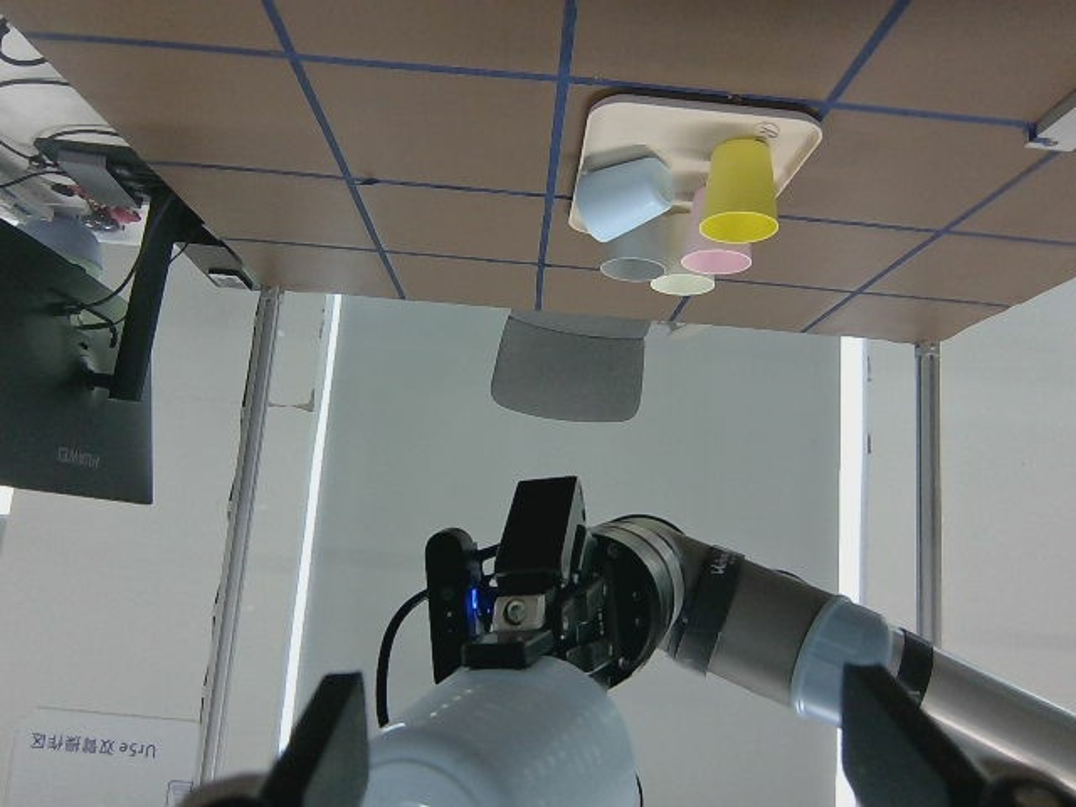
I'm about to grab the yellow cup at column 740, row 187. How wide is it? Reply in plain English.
It measures about 64 mm.
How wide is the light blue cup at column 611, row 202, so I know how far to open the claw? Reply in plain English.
I'd put it at 68 mm.
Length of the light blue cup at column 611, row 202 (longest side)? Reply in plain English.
I'd say 104 mm.
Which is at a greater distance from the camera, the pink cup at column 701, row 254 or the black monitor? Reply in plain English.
I think the black monitor.
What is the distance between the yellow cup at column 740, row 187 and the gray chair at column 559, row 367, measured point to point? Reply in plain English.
roughly 1357 mm
